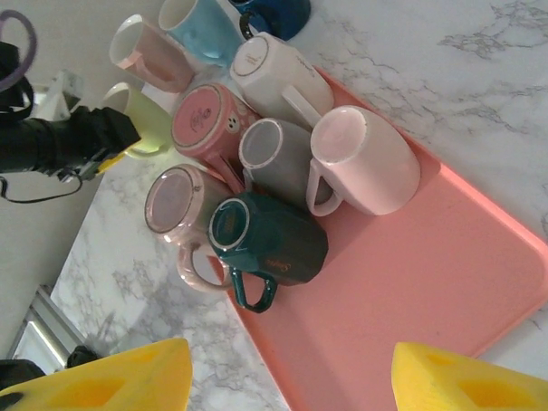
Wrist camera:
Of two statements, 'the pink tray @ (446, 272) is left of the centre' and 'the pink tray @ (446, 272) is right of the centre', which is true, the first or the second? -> the second
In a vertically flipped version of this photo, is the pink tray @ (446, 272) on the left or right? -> right
